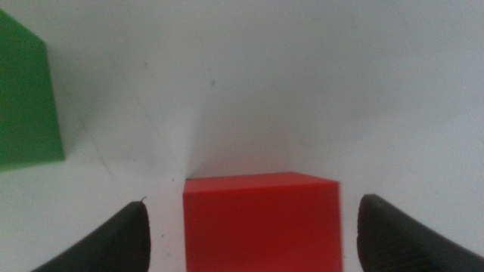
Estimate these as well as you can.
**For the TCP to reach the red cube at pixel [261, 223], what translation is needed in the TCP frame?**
right: 0.1 in, up: 0.3 in, back: 0.4 in

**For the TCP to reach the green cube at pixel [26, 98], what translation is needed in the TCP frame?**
left: 3.2 in, up: 1.6 in, forward: 0.8 in

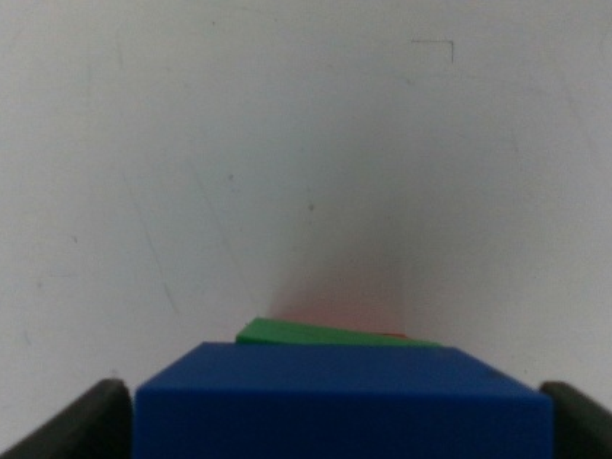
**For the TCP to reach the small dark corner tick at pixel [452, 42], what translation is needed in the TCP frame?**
right: 2.0 in, up: 2.4 in, forward: 6.0 in

